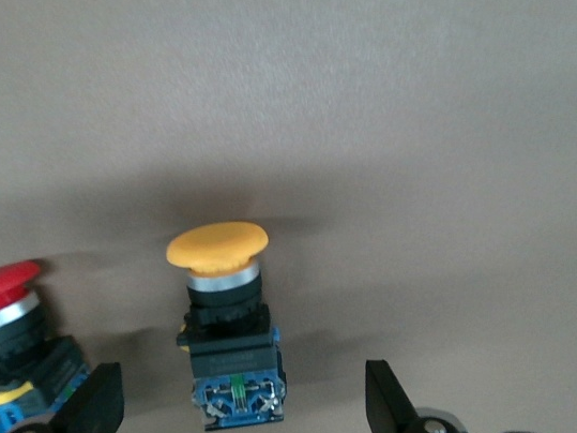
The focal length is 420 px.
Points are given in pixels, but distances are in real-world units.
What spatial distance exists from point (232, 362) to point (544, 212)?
0.15 meters

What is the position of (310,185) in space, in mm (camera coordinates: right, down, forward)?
(10, -13, 181)

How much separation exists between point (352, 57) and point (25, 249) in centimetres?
16.1

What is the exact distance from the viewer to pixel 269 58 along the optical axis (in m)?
0.17

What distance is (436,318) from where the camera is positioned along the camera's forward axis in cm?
19.8

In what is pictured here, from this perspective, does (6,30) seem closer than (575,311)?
Yes

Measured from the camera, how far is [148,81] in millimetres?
166

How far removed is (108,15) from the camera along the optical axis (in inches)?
6.29

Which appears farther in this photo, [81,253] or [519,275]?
[519,275]

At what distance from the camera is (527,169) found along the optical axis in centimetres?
18.8

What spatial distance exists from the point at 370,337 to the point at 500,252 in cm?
7.1

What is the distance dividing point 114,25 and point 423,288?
17.4 cm

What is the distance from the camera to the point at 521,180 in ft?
0.62

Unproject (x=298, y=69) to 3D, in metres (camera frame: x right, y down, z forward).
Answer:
(0.004, -0.061, 0.171)

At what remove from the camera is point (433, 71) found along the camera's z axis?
17.6 cm

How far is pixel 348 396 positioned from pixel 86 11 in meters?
0.20

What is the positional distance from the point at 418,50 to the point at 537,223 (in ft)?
0.32

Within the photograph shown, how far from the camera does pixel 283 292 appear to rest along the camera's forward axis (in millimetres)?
189

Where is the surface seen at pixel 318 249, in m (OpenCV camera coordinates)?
(0.013, 0.015, 0.186)

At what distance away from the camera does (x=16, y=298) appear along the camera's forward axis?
0.16m

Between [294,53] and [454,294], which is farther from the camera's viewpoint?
[454,294]
